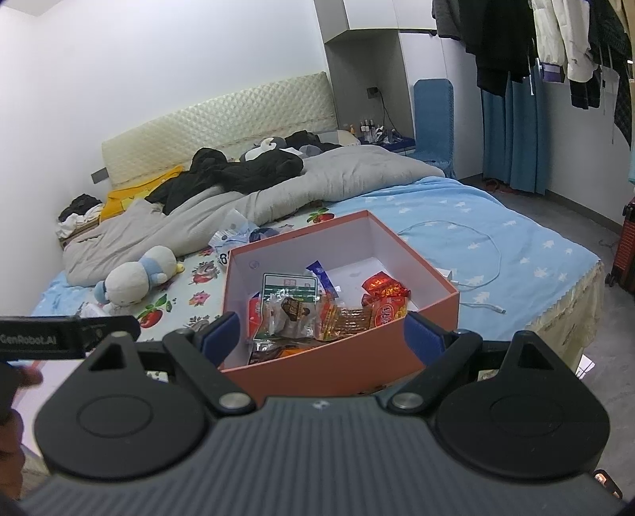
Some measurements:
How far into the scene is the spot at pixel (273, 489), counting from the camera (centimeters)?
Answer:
The depth is 3.3 cm.
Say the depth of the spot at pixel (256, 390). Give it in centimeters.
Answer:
Maybe 31.6 cm.
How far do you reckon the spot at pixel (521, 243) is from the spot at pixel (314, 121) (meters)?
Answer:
The distance is about 1.855 m.
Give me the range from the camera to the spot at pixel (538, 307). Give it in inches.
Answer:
16.7 in from the camera.
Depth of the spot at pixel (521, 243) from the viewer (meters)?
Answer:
0.581 m or so.
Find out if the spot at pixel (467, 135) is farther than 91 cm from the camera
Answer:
Yes.
